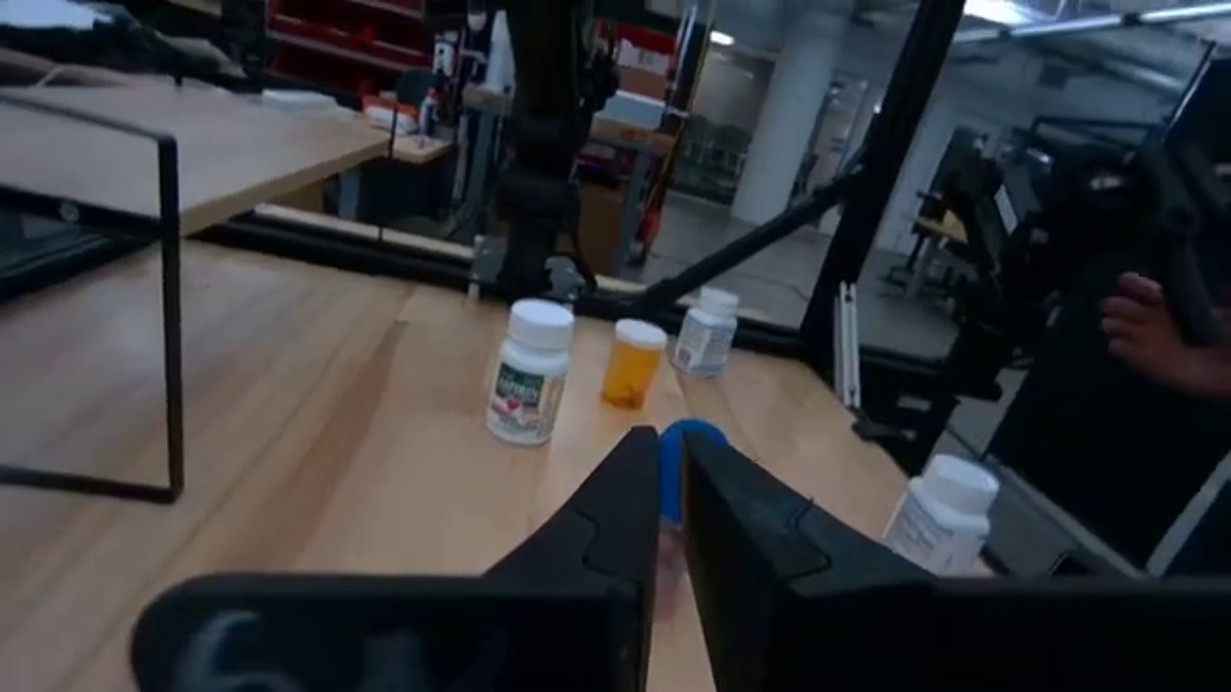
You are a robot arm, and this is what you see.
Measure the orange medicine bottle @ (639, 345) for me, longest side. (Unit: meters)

0.074 meters

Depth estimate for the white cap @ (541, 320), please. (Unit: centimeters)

41.5 centimeters

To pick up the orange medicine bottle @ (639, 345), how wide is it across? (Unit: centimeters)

4.0 centimeters

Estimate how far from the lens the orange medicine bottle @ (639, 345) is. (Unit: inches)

20.2 inches

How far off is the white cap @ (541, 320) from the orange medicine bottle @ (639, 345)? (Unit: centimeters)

12.0 centimeters

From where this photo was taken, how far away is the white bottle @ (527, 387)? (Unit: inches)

16.7 inches

